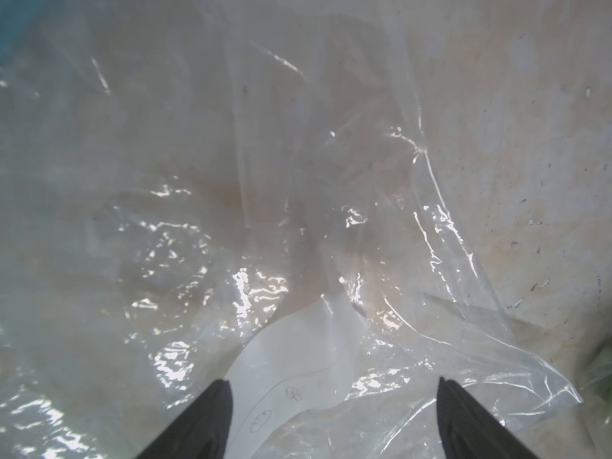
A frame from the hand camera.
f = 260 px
The camera is separated from the spot at (438, 189) by 11.9 centimetres.
The spot at (438, 189) lies at a distance from the spot at (403, 214) of about 2.0 centimetres.
The estimated depth of the spot at (419, 222) from the camera is 12.2 centimetres.
The spot at (29, 273) lies at roughly 10.1 centimetres from the camera.
The range from the camera to the spot at (69, 389) is 11.6 centimetres.
